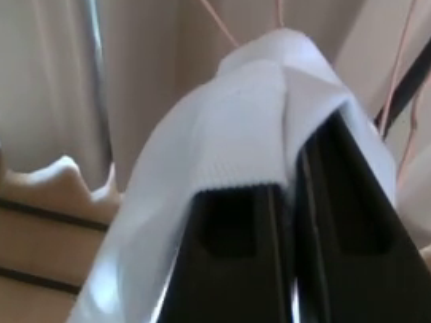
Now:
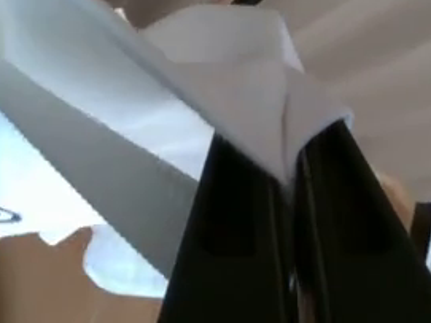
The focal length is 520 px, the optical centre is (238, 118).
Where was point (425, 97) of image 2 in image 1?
out of view
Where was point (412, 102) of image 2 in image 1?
out of view
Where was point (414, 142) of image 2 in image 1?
out of view
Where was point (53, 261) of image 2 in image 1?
out of view
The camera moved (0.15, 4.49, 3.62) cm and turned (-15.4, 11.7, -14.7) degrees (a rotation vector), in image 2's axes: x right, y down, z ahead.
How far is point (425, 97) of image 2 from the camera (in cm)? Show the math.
Match in image 1: out of view, so can't triangulate
Depth by eye: about 113.2 cm
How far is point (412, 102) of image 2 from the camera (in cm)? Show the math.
Match in image 1: out of view, so can't triangulate
Depth by eye: about 116.7 cm
